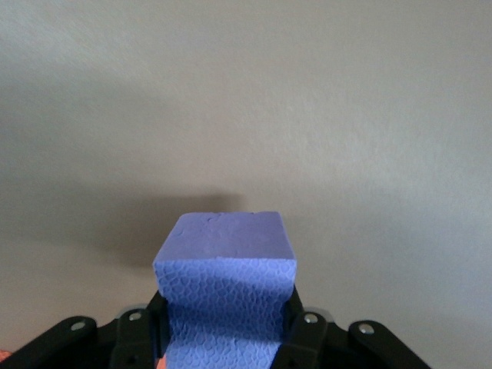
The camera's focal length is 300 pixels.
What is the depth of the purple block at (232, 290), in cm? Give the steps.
Actual span ≈ 5.5 cm
Endpoints: (159, 290), (291, 290)
Apparent span = 291 − 159 = 132 px
Distance from the camera = focal length × actual span / apparent span = 300 × 5.5 / 132 = 12.5 cm
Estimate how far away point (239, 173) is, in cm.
21.5
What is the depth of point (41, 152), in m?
0.195
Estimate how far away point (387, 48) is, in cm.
20.9
